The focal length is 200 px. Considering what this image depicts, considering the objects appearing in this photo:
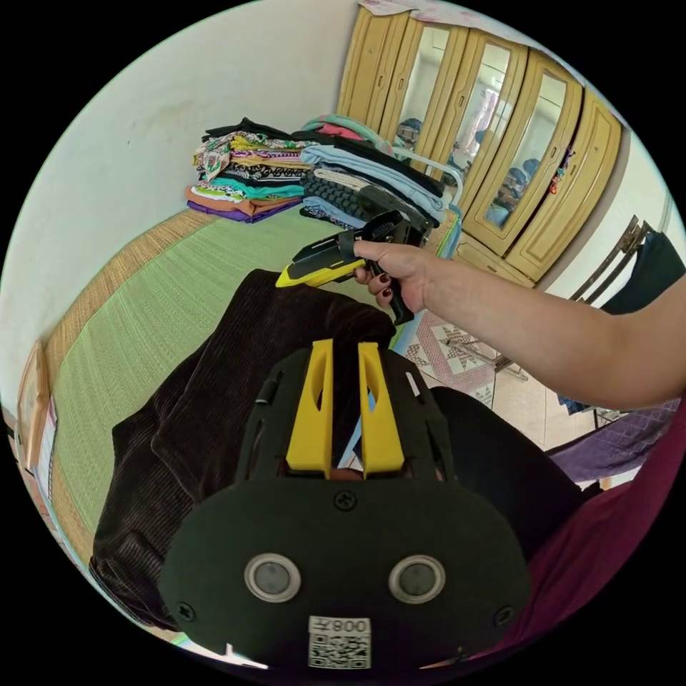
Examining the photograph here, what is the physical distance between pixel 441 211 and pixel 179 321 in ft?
2.72

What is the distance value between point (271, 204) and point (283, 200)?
0.07 metres

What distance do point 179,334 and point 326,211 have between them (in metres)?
0.64

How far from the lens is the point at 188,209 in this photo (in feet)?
2.23

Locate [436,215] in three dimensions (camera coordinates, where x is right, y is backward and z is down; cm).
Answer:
(29.7, -53.2, -43.9)

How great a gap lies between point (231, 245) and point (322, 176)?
393 millimetres

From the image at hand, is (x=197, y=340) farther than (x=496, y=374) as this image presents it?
No

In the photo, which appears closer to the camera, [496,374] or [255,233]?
[255,233]

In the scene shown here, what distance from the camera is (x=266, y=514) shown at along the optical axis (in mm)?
42

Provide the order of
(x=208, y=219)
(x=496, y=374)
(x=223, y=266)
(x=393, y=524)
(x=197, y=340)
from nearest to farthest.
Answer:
(x=393, y=524) < (x=197, y=340) < (x=223, y=266) < (x=208, y=219) < (x=496, y=374)

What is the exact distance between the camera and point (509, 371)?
4.255ft

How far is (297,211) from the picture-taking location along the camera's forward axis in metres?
0.74

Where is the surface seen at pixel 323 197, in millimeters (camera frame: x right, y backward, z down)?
(-82, -600, -547)

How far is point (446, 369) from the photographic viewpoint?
1206mm

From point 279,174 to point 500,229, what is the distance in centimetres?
163.9

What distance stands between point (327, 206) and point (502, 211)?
1454 mm

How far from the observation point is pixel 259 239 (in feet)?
1.96

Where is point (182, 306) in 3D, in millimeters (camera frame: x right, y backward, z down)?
(-433, -421, -115)

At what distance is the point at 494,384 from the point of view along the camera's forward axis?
1.23 metres

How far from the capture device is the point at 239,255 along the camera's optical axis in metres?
0.54

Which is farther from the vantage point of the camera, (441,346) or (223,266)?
(441,346)

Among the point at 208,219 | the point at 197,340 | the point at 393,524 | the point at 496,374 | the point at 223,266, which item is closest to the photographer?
the point at 393,524

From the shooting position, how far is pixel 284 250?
1.908 feet
